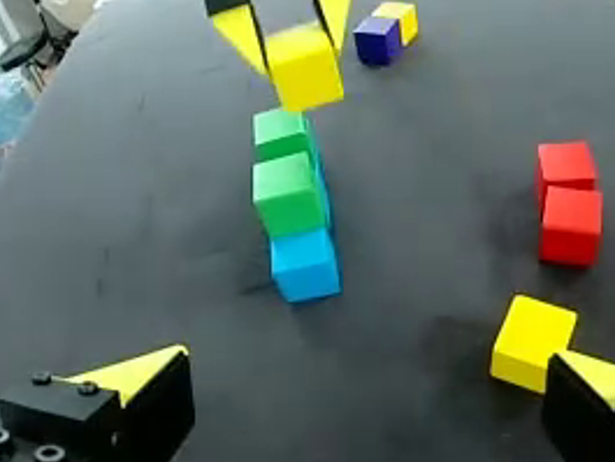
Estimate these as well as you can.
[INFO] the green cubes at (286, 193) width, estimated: 3.5 centimeters
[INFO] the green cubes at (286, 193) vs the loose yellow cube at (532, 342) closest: The loose yellow cube
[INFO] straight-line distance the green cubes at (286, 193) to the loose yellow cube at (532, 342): 13.6 centimeters
